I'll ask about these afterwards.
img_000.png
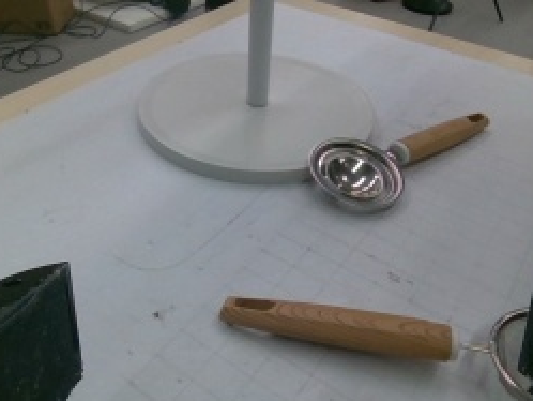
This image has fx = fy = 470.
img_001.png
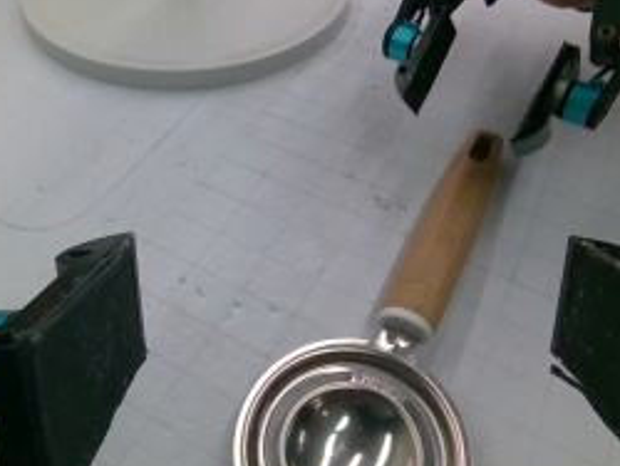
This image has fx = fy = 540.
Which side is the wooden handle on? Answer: Right.
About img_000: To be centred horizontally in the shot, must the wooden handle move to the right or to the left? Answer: Left.
